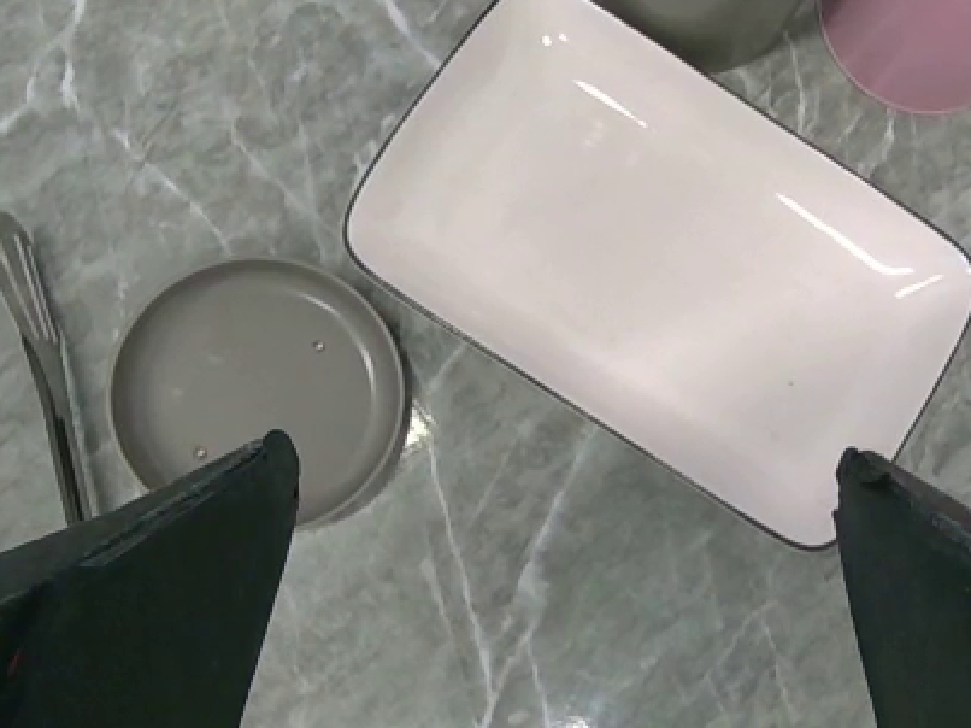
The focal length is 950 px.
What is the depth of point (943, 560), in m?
0.103
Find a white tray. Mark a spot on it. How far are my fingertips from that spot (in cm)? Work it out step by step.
Where the fingertips would meet: at (564, 465), depth: about 14.9 cm
White tray: at (574, 201), depth: about 41.5 cm
Forward = object depth - fingertip depth = 41.5 - 14.9 = 26.6 cm
Right of the fingertips: about -0.6 cm
Down from the fingertips: about -8.4 cm
Total distance = sqrt(forward^2 + right^2 + down^2) = sqrt(26.6^2 + (-0.6)^2 + (-8.4)^2) = 27.9 cm
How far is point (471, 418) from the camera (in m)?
0.412
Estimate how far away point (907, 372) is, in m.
0.413
